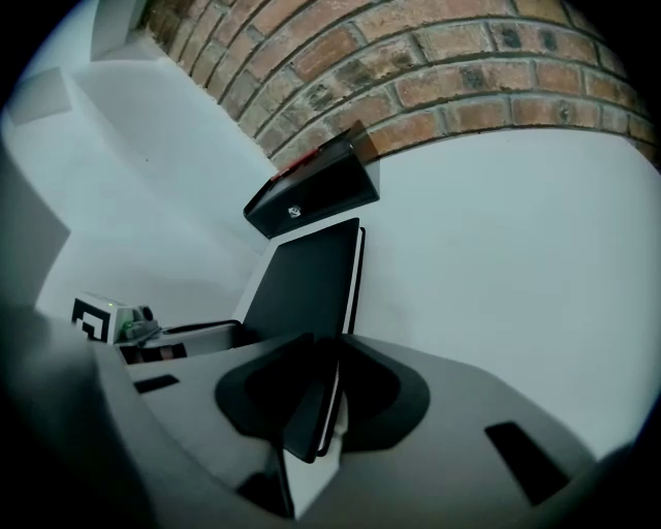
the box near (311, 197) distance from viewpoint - 20.6cm.
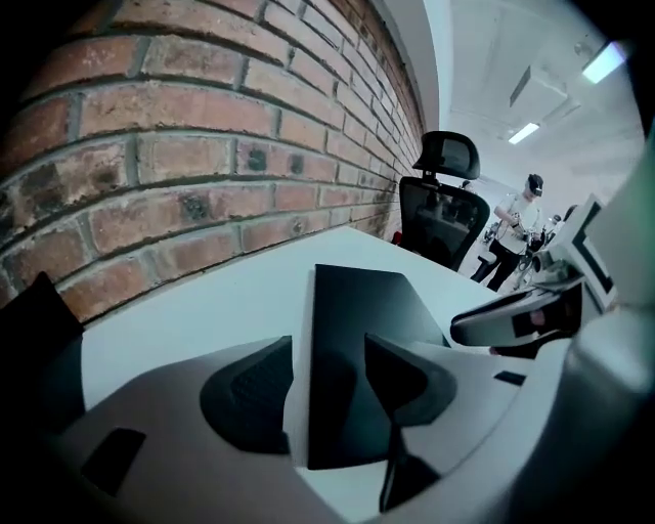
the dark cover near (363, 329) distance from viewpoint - 13.0cm.
